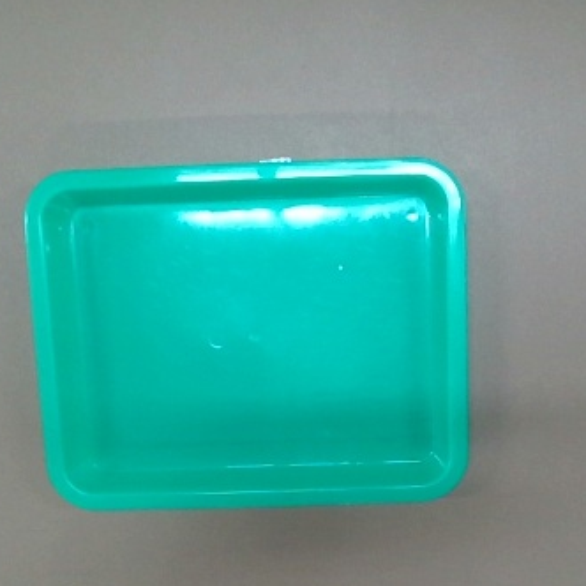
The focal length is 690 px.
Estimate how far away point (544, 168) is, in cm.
53.5
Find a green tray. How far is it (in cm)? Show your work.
Location: (251, 353)
Edge pixels: (34, 342), (468, 326)
Size in the image = sqrt((468 - 34)**2 + (342 - 326)**2) = 434 px
Physical size ~ 33.5 cm
Depth = focal length * physical size / size in the image = 690 * 33.5 / 434 = 53.3 cm
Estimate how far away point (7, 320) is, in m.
0.554
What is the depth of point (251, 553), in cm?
57.8
